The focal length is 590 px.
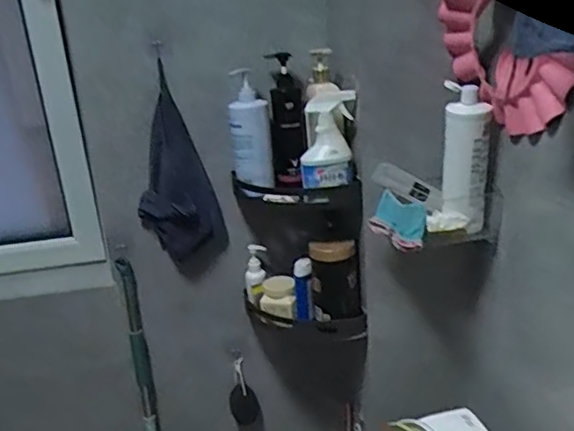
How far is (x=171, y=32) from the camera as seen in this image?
4.299 feet

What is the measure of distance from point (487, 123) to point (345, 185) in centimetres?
27.0

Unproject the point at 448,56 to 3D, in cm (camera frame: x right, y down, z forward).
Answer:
(27.9, -27.3, 101.3)

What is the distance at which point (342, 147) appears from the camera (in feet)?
3.570

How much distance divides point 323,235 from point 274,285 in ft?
0.576

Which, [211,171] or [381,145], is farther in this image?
[211,171]

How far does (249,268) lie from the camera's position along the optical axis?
128.8cm

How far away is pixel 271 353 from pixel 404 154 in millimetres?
576

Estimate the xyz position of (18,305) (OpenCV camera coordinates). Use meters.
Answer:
(-0.544, 0.182, 1.189)

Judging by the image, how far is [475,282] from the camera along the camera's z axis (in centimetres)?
110.2

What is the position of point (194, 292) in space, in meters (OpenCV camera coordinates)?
(-0.206, 0.172, 1.312)

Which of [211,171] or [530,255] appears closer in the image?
[530,255]

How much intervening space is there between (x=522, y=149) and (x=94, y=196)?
1122 mm

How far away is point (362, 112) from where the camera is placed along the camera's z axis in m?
1.072

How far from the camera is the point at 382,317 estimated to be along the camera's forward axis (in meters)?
1.173

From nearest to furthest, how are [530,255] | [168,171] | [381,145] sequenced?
1. [530,255]
2. [381,145]
3. [168,171]

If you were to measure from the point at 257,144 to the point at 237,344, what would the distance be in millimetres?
461

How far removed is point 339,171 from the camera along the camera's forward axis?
1.064 m

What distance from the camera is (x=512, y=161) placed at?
3.177ft

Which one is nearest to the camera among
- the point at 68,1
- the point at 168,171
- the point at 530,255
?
the point at 530,255

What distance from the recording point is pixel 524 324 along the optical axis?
1035 mm

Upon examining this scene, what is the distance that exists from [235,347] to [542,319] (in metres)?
0.661
